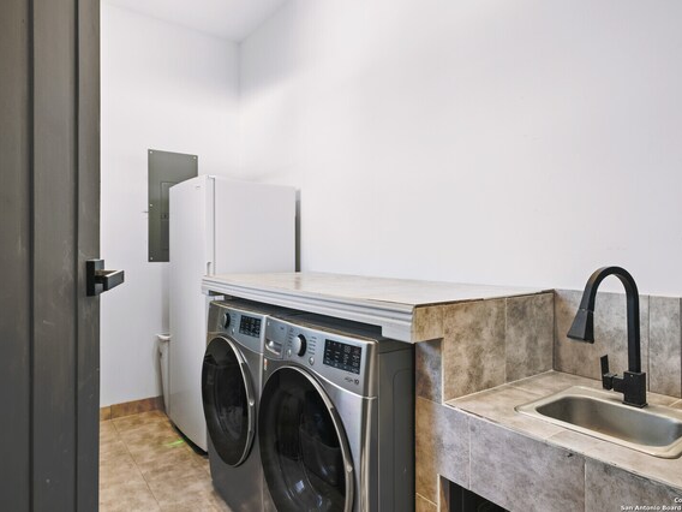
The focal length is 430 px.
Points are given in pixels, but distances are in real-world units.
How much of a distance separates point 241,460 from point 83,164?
1.43m

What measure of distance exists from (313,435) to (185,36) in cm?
329

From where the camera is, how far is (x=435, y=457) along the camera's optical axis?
1.22 metres

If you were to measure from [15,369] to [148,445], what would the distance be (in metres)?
2.36

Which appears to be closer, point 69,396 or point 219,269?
point 69,396

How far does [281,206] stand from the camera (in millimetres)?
2783

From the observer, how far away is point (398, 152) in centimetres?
219

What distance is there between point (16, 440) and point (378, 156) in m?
1.93

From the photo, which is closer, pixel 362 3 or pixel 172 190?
pixel 362 3

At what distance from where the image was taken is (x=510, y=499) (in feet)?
3.31

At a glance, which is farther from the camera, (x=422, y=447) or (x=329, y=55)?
(x=329, y=55)

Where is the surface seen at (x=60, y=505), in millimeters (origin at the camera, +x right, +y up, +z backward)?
(-533, -474, -816)

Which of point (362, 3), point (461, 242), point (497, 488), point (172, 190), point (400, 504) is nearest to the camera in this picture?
point (497, 488)

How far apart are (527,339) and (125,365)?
9.51ft

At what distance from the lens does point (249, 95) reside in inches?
141

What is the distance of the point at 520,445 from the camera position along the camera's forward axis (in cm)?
100

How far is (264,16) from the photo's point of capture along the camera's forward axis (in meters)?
3.28

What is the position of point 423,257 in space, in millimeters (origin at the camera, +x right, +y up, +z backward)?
(392, -9, -2041)

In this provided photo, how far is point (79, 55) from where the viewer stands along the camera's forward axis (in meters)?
0.86

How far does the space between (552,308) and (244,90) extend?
3.09 m

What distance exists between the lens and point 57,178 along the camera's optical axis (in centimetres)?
81

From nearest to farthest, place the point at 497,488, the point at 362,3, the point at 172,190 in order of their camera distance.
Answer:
the point at 497,488 → the point at 362,3 → the point at 172,190

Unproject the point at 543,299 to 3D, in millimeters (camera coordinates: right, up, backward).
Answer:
(699, -151, -1481)
